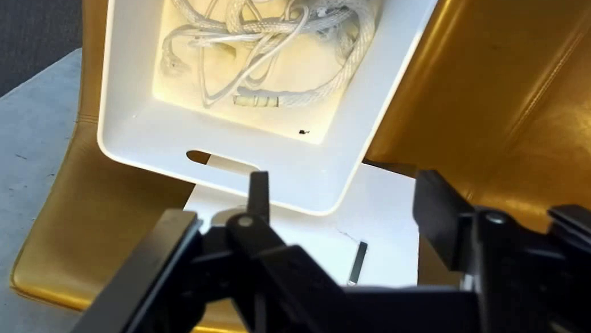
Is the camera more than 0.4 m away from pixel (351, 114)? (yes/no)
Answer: Yes.
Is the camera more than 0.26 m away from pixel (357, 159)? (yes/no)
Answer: Yes.
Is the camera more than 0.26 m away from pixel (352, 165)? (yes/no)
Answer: Yes.
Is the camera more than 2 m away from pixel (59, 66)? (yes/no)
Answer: No.
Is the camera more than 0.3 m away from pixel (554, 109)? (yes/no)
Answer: Yes.
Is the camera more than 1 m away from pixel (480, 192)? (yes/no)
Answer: No.
